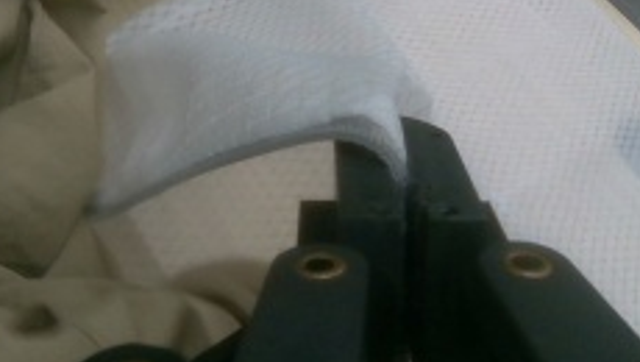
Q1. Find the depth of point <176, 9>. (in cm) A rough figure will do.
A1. I'd estimate 31 centimetres.

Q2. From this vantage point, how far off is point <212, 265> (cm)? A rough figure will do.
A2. It's about 26 centimetres away.

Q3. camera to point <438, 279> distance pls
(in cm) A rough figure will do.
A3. Maybe 8 centimetres.

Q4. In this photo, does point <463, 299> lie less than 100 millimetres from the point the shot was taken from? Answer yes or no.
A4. yes

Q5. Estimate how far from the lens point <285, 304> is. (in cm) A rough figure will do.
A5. Its depth is about 6 centimetres.

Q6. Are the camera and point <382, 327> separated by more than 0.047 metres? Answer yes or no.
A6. yes

